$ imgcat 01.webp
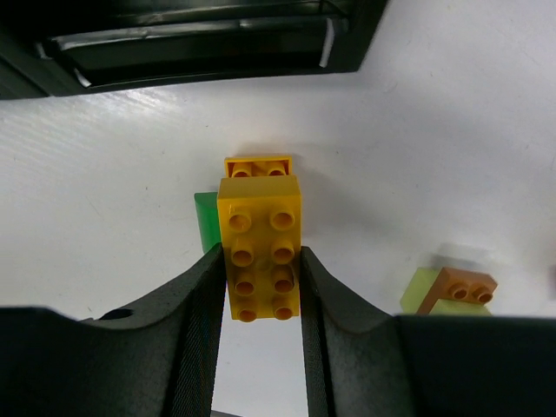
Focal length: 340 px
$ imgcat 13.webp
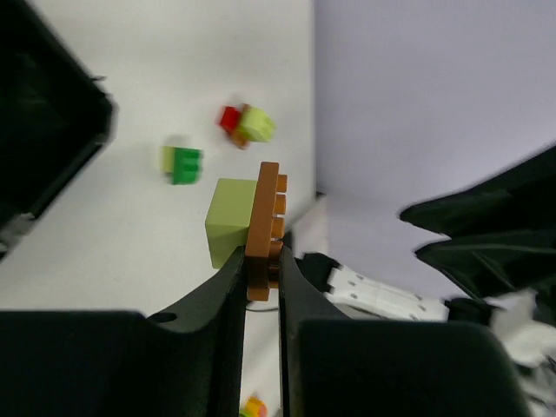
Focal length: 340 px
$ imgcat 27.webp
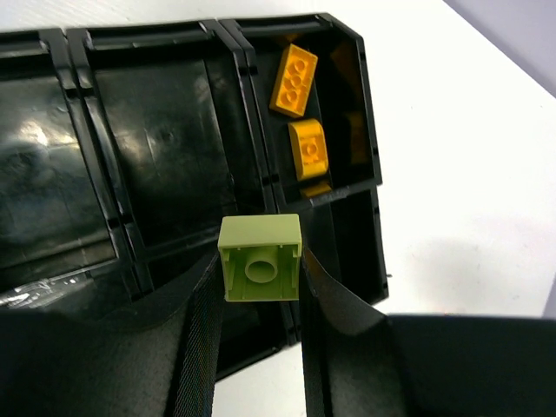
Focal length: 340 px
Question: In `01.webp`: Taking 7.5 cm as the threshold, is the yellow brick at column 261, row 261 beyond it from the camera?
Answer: yes

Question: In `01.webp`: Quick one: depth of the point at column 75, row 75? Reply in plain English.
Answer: The distance from the camera to the point at column 75, row 75 is 11.8 cm.

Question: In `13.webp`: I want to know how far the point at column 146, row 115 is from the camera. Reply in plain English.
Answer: The distance from the camera to the point at column 146, row 115 comes out to 39.6 cm.

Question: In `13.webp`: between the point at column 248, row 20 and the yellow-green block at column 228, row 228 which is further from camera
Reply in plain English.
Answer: Looking at the point at column 248, row 20 and the yellow-green block at column 228, row 228, the one further back is the point at column 248, row 20.

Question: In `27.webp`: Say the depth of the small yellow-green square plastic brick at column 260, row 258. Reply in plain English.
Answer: The scene depth at the small yellow-green square plastic brick at column 260, row 258 is 12.9 cm.

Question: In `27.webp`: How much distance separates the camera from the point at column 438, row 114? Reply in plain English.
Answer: The distance from the camera to the point at column 438, row 114 comes out to 47.1 cm.

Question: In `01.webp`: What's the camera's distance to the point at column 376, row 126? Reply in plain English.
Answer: The distance from the camera to the point at column 376, row 126 comes out to 17.2 cm.

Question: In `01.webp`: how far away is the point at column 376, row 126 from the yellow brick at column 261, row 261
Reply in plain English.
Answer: The 3D distance between the yellow brick at column 261, row 261 and the point at column 376, row 126 comes to 9.2 cm.

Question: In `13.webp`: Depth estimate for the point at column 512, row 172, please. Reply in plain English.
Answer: The range from the camera to the point at column 512, row 172 is 22.3 cm.

